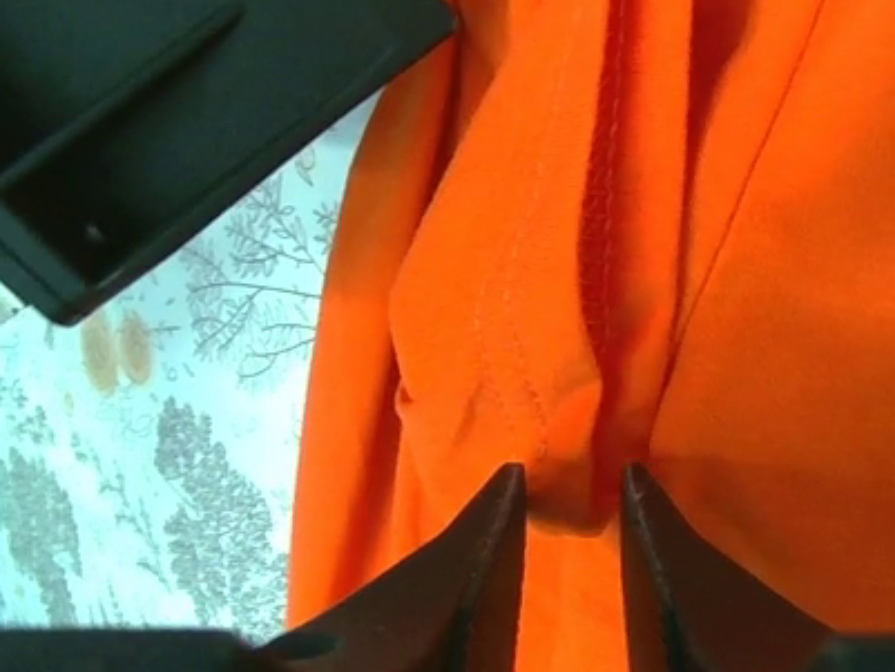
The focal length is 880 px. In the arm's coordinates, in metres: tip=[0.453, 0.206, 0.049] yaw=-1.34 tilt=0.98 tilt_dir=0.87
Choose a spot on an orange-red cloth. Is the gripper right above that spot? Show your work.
Orange-red cloth: pixel (833, 179)
Going straight down, the gripper lands at: (601, 472)
Offset right in the picture ≈ 0.034 m
Offset up in the picture ≈ 0.049 m
Picture right, in the arm's axes = (cos(yaw), sin(yaw)) = (cos(-1.34), sin(-1.34)) = (0.229, -0.973)
Picture up, in the arm's axes = (-sin(yaw), cos(yaw)) = (0.973, 0.229)
Move = offset right × picture right + offset up × picture up = 0.034 × (0.229, -0.973) + 0.049 × (0.973, 0.229) = (0.055, -0.022) m
Goal = tip + move = (0.453, 0.206) + (0.055, -0.022) = (0.508, 0.184) m
Distance to move = √(0.055² + (-0.022)²) = 0.059 m
Lined up (within 0.02 m)? 0.059 ≥ 0.02, so no
